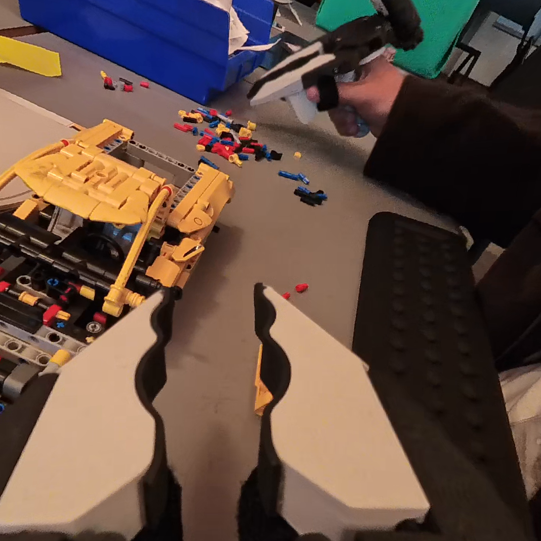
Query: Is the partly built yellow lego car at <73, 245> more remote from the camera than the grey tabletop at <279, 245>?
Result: no
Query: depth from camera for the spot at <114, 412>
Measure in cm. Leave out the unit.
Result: 7.5
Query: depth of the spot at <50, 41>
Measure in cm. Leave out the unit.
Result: 50.8
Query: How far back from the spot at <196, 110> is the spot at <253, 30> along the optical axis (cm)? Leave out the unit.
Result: 15.1
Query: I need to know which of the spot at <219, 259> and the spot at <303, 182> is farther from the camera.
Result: spot at <303, 182>
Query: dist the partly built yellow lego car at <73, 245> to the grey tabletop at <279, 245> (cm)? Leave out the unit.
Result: 19.3
